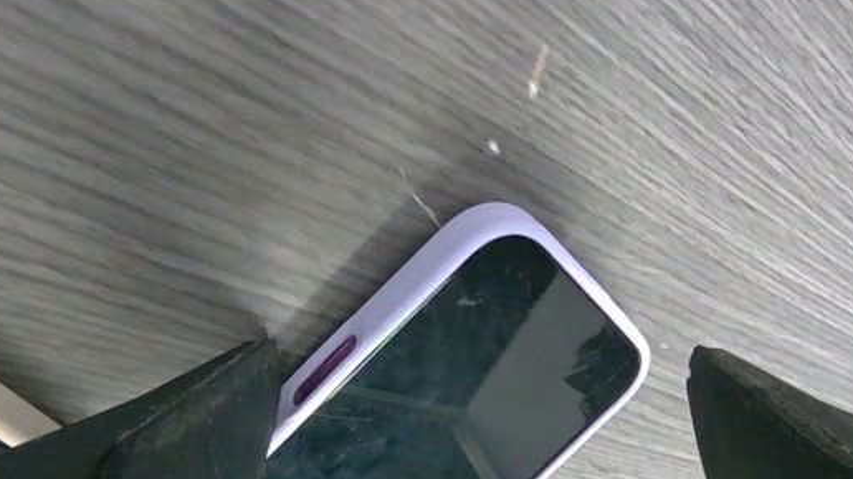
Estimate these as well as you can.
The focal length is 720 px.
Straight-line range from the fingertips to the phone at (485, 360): 0.010 m.
